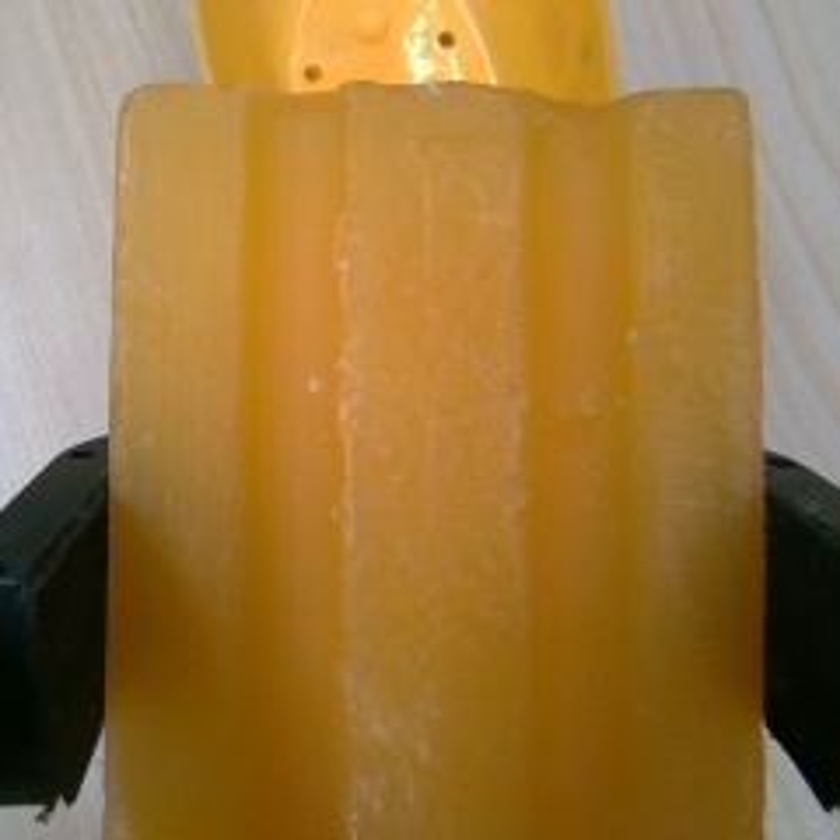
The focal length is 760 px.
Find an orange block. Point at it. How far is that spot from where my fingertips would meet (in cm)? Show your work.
Where the fingertips would meet: pixel (401, 478), depth ≈ 11.2 cm
Orange block: pixel (432, 460), depth ≈ 7.6 cm
Forward = object depth − fingertip depth = 7.6 − 11.2 = -3.6 cm
Right of the fingertips ≈ 0.0 cm
Down from the fingertips ≈ -0.4 cm
Straight-line distance = √(forward² + right² + down²) = √((-3.6)² + 0.0² + (-0.4)²) = 3.6 cm
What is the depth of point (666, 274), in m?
0.077
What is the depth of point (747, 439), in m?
0.076
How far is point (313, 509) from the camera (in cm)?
7.7
